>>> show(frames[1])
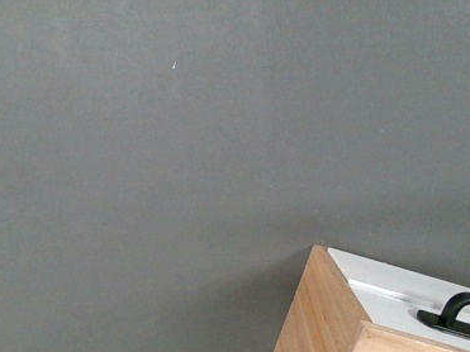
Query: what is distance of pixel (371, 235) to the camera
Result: 0.569 m.
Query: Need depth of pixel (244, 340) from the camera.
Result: 0.587 m.
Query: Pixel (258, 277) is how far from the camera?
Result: 0.575 m.
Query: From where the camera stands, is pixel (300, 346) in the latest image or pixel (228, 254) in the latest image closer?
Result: Pixel (300, 346) in the latest image.
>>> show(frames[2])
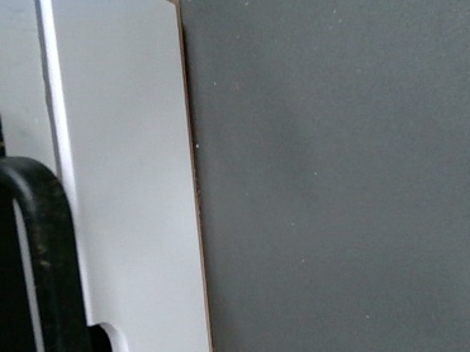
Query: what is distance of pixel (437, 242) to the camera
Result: 0.245 m.
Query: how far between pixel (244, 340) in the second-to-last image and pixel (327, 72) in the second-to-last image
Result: 0.326 m.
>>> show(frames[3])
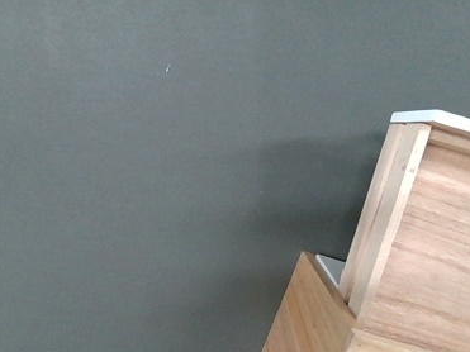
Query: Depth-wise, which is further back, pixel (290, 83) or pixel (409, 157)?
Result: Pixel (290, 83).
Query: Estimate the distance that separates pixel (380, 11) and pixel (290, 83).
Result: 0.116 m.
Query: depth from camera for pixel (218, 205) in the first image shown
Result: 0.560 m.
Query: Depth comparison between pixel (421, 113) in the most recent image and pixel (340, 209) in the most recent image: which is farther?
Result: Pixel (340, 209) in the most recent image.
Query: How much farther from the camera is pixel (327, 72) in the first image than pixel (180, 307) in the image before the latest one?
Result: 0.291 m.
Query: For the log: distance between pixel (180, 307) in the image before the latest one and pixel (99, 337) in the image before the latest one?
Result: 0.069 m.
